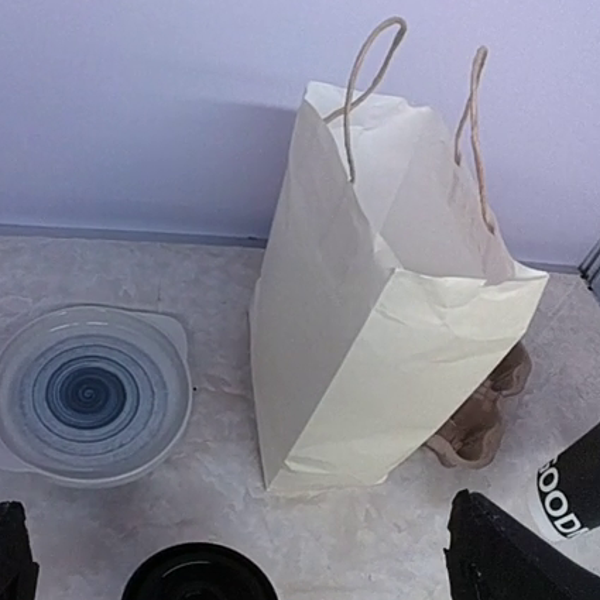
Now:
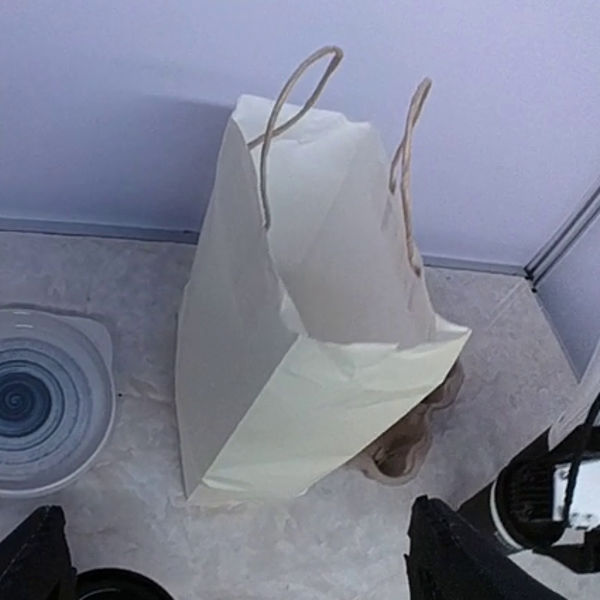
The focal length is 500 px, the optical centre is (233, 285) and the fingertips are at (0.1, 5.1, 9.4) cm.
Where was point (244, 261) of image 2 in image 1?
[329, 220]
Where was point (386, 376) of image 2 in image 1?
[473, 320]
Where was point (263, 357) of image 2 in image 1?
[355, 306]
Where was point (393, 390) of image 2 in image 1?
[478, 340]
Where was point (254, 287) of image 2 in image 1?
[343, 239]
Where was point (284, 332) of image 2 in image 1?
[378, 271]
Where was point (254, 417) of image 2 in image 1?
[346, 374]
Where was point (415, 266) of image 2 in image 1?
[489, 223]
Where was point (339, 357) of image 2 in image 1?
[432, 294]
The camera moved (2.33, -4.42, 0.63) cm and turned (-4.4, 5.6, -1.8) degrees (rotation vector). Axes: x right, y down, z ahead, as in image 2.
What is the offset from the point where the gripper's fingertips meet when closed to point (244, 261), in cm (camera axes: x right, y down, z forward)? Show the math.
Match in image 1: (329, 220)
Lens distortion: small
With the camera's turn undone = (329, 220) rotated by (4.4, -5.6, 1.8) degrees = (283, 184)
Parallax in y = 184 − 261 = -77 px
Pixels from centre = 184 − 285 = -101 px
Depth = (focal length × move down − pixels from centre × move ahead) / parallax = (500 × (-4.42) − (-101) × 0.63) / (-77) = (-2210 − (-63.63)) / (-77) = -2146.37 / (-77) = 27.9 cm
Right of the camera = (x − centre x) × depth / focal length = (244 − 233) × 27.9 / 500 = 0.6 cm
Down from the camera = (y − centre y) × depth / focal length = (261 − 285) × 27.9 / 500 = -1.3 cm
From the fingertips = (right, down, depth) − fingertips = (0.6, -1.3, 27.9) − (0.1, 5.1, 9.4) = (0.5, -6.4, 18.5) cm
Between the fingers? no
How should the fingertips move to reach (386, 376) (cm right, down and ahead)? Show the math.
Match in image 1: (473, 320)
Lens distortion: noticeable, but triangulation still works here
With the camera's turn undone = (473, 320) rotated by (4.4, -5.6, 1.8) degrees = (414, 287)
Parallax in y = 287 − 376 = -89 px
Pixels from centre = 287 − 285 = 2 px
Depth = (focal length × move down − pixels from centre × move ahead) / parallax = (500 × (-4.42) − 2 × 0.63) / (-89) = (-2210 − 1.26) / (-89) = -2211.26 / (-89) = 24.8 cm
Right of the camera ≈ 7.9 cm
Down from the camera ≈ 4.7 cm
From the fingertips = (right, down, depth) − fingertips = (7.9, 4.7, 24.8) − (0.1, 5.1, 9.4) = (7.8, -0.4, 15.4) cm
Between the fingers? no
